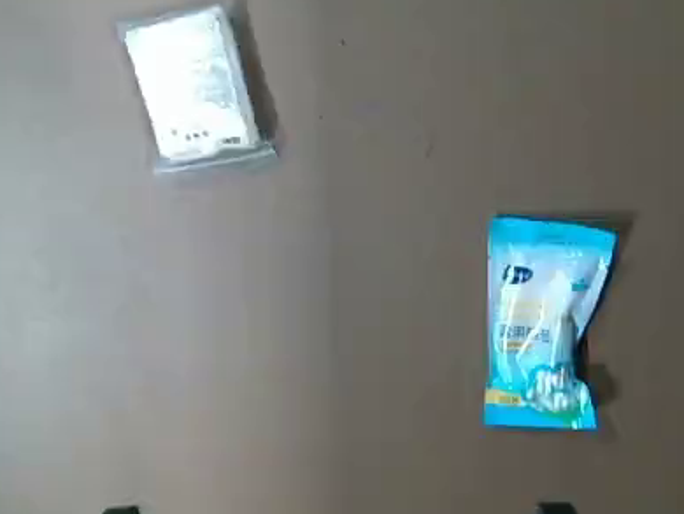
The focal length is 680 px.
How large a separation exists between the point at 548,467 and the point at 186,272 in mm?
347

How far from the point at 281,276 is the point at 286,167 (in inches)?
3.44

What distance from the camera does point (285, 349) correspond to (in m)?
0.566

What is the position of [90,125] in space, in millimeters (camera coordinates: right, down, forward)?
(-191, -100, 532)

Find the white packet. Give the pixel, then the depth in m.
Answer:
(197, 86), 0.491 m

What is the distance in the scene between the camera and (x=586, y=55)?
0.478 meters

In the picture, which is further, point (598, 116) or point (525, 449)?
point (525, 449)

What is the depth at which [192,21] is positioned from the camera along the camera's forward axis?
0.485m

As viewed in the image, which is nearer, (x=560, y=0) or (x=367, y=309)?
(x=560, y=0)

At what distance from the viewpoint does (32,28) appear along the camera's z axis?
20.33 inches

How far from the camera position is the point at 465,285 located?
1.755 feet

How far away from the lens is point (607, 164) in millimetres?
498

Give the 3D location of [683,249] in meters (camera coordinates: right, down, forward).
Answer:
(0.264, -0.005, 0.509)

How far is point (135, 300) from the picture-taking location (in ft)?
1.862

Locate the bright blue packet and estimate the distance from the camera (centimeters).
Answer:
[544, 318], 51.9 centimeters

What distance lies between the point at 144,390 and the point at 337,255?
20.8 cm

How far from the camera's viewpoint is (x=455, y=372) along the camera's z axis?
55.7 cm

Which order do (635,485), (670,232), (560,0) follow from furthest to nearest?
(635,485) > (670,232) > (560,0)

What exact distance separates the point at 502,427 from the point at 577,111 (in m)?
0.265
